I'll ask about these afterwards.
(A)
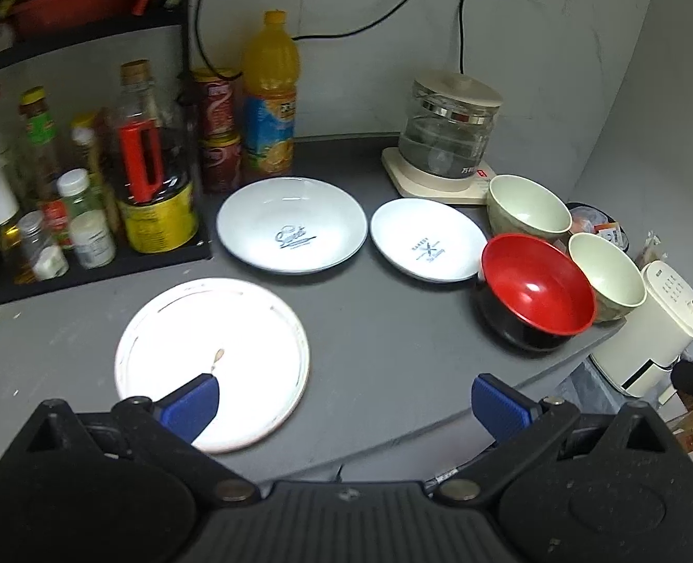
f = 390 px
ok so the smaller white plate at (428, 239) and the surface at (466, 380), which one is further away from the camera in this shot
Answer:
The smaller white plate at (428, 239)
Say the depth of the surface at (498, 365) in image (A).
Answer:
17.3 inches
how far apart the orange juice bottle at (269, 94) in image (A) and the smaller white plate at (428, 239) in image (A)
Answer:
12.3 inches
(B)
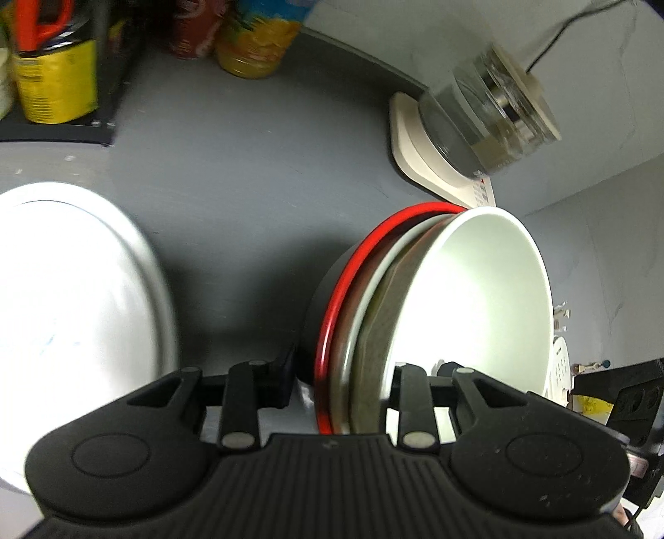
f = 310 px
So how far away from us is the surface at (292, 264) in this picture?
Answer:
10.4 inches
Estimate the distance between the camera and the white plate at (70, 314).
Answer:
5.8 inches
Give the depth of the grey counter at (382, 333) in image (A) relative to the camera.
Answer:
17.7 inches
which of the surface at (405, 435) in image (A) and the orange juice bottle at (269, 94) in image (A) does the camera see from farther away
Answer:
The orange juice bottle at (269, 94) in image (A)
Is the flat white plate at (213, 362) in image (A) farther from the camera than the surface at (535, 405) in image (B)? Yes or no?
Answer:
Yes
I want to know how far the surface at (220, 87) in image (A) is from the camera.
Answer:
18.5 inches
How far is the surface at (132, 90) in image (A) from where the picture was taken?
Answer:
12.9 inches
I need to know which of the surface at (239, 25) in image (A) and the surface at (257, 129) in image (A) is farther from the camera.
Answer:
The surface at (257, 129) in image (A)
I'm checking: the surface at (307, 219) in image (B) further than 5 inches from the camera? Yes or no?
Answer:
Yes
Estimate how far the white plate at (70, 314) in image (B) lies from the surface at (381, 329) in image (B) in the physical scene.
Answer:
7.6 inches
